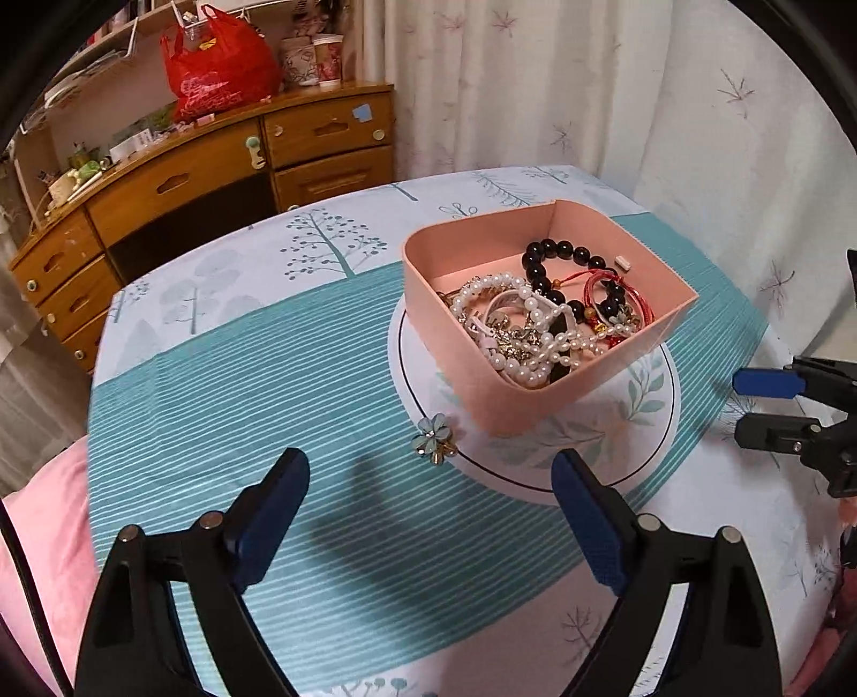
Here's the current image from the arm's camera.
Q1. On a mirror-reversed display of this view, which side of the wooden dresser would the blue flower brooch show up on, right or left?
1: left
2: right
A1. 1

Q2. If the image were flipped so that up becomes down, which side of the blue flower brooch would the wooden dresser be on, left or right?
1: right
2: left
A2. 2

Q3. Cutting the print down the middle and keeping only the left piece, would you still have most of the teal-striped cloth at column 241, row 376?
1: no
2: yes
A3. 2

